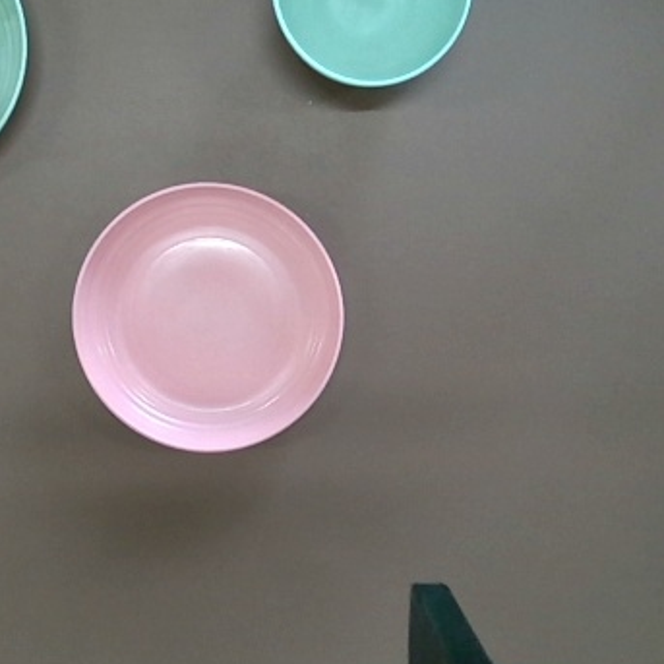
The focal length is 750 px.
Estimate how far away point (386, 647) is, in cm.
60.0
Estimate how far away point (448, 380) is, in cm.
58.1
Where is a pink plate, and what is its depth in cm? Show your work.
Position in the image: (208, 316)
Edge pixels: (72, 317), (343, 317)
Size in the image = 343 - 72 = 271 px
Real size: about 19.9 cm
Distance = focal length * real size / size in the image = 750 * 19.9 / 271 = 55.1 cm
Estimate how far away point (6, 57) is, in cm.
55.0
